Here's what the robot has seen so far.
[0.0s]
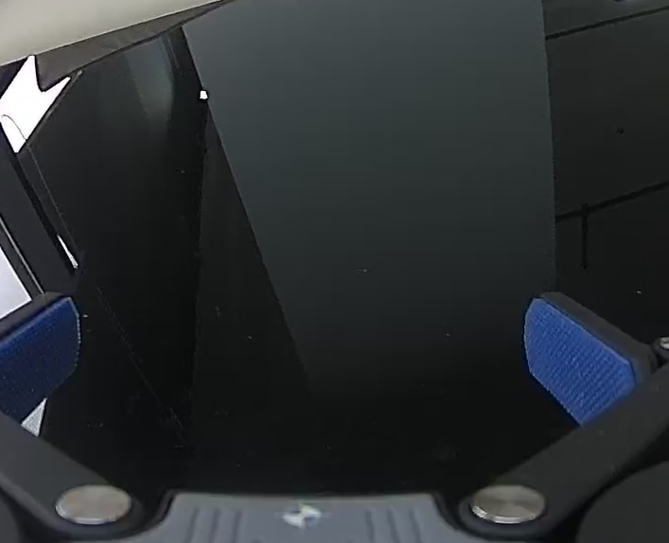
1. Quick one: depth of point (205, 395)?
255 mm.
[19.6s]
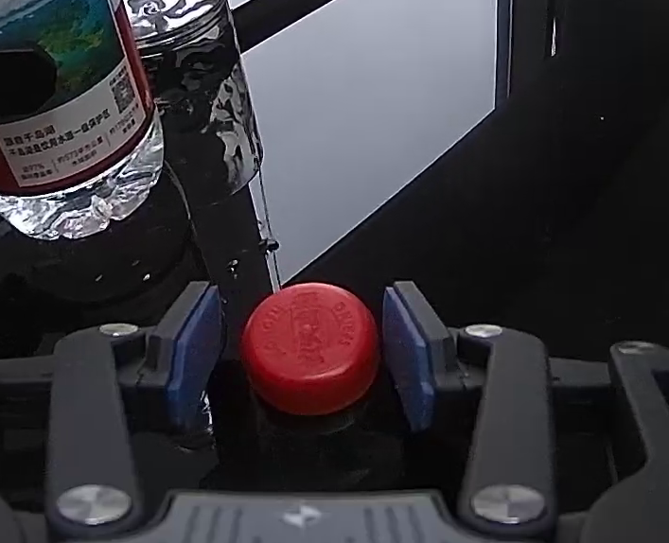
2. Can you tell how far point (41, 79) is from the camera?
164 mm.
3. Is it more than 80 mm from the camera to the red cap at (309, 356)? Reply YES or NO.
YES.
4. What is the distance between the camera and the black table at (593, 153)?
245 mm.
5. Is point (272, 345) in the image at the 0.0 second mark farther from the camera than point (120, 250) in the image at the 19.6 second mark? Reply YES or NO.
YES.
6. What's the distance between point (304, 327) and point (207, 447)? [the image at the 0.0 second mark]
63 mm.
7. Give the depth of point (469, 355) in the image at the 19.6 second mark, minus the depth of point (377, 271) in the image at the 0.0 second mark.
-168 mm.
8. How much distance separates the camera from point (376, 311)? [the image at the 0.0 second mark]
270 mm.
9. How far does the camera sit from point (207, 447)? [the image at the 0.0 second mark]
235 mm.
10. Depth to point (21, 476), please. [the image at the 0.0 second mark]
65 mm.
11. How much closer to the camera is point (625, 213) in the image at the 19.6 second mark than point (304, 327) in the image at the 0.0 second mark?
47 mm.
